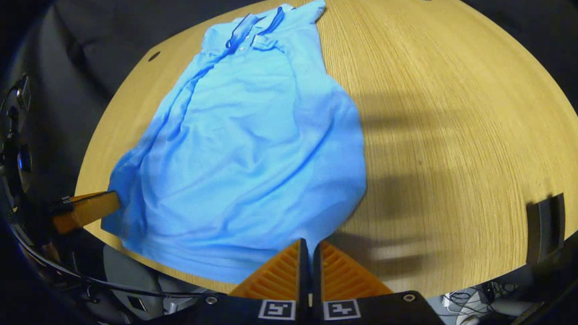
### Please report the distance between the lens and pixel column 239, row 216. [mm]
Approximately 178 mm.

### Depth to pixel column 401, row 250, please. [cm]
Approximately 13.1 cm.

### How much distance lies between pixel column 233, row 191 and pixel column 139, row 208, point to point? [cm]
Approximately 14.7 cm.

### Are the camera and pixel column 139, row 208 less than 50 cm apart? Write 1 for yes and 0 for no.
1

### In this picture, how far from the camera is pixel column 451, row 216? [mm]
Approximately 127 mm.

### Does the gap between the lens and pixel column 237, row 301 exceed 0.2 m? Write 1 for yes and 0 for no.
0

